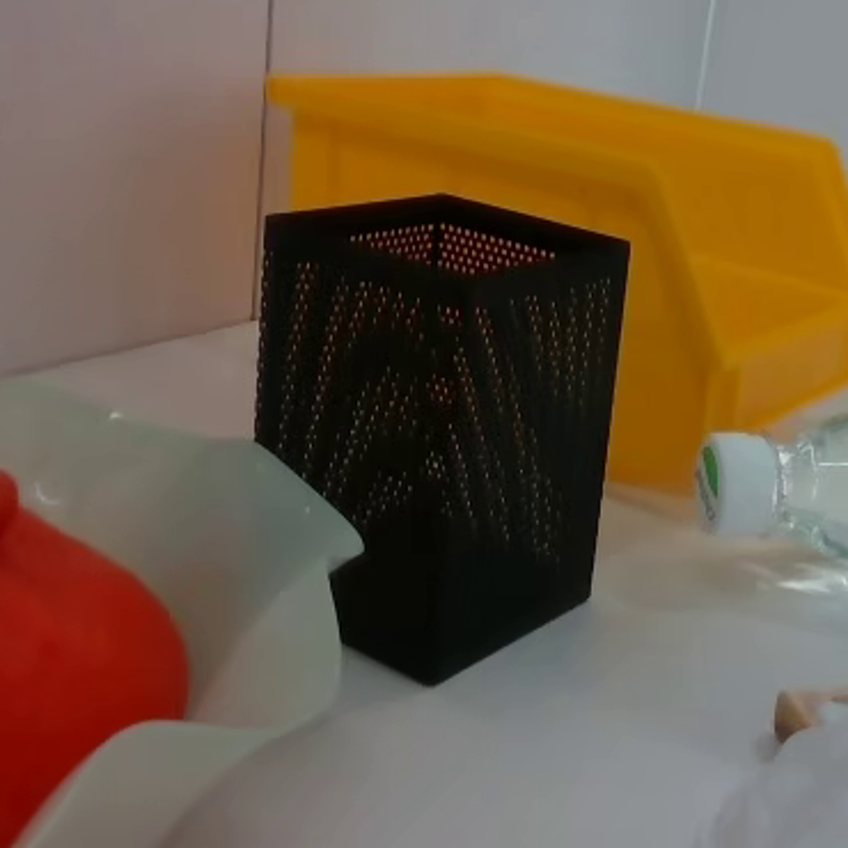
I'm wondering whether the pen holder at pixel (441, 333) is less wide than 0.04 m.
no

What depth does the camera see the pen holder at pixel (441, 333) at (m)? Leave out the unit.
0.340

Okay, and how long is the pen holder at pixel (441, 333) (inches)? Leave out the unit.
5.6

